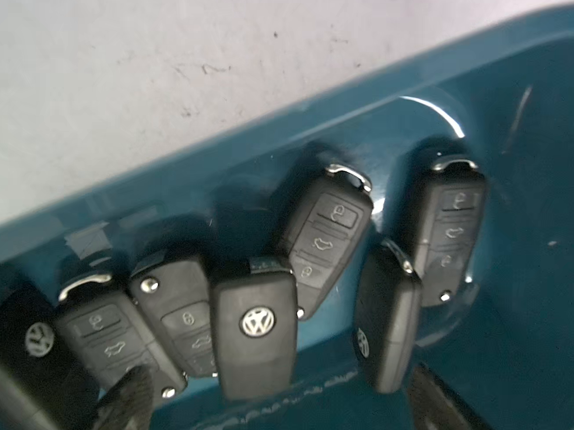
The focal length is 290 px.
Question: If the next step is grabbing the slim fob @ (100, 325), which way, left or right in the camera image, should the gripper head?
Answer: left

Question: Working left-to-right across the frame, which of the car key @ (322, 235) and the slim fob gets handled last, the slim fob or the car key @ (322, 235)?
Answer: the car key

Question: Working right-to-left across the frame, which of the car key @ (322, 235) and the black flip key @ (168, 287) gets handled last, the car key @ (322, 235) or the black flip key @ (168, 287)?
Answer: the black flip key

